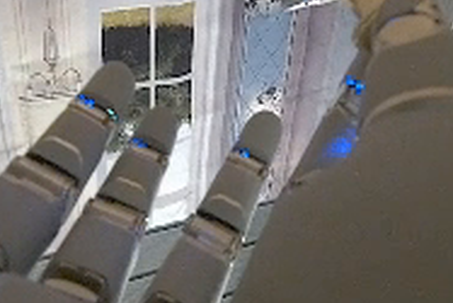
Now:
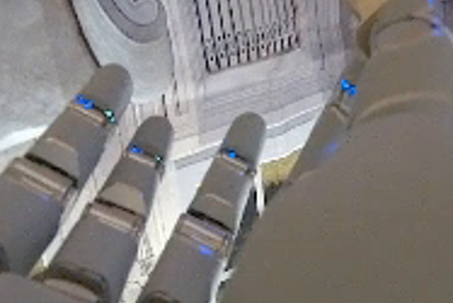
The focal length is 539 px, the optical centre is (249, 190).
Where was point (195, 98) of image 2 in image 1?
out of view
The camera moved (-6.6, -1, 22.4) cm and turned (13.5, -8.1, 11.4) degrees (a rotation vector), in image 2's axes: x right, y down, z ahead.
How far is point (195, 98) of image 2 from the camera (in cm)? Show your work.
Same point in image 1: out of view, so can't triangulate
Depth ≈ 61.3 cm
